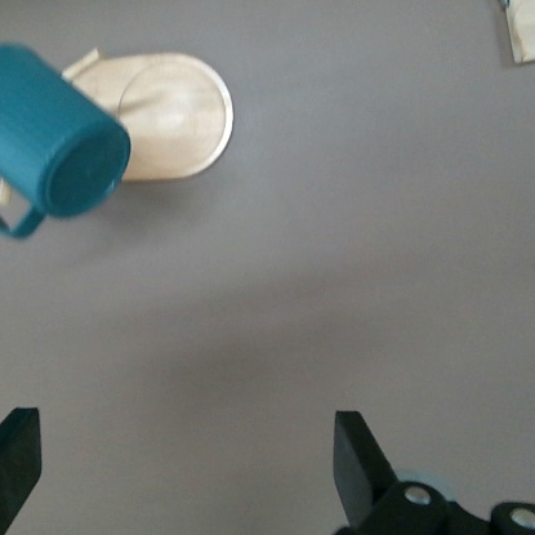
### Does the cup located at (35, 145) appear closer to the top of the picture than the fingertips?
yes

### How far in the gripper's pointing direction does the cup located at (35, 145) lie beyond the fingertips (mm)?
~137 millimeters

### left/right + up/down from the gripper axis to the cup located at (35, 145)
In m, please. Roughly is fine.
0.10 meters to the left and 0.10 meters up

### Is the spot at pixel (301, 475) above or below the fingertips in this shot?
below

